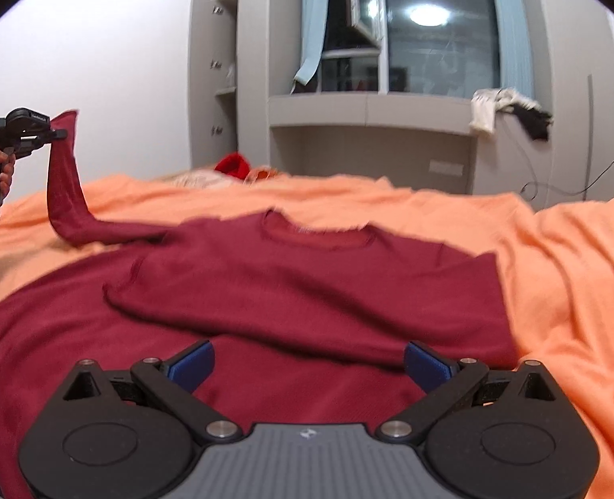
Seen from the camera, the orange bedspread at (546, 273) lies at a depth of 25.5 centimetres.
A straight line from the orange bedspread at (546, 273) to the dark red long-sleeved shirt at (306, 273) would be 26.7 centimetres long.
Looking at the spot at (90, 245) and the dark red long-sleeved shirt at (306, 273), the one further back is the spot at (90, 245).
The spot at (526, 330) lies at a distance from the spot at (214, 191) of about 67.7 centimetres.
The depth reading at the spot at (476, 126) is 133.8 centimetres.
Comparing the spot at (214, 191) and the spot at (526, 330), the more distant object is the spot at (214, 191).
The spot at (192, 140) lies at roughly 209.8 centimetres from the camera.
